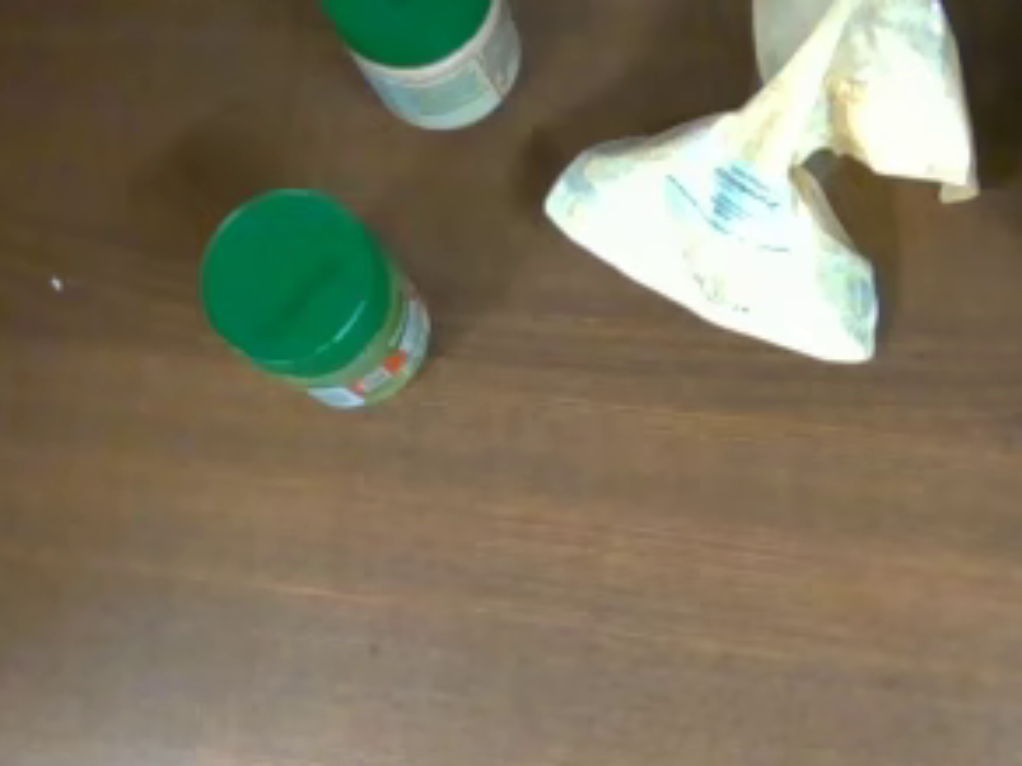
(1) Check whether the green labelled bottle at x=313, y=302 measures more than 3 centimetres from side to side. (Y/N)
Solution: Y
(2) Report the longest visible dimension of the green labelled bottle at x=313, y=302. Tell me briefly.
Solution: It measures roughly 9.1 centimetres.
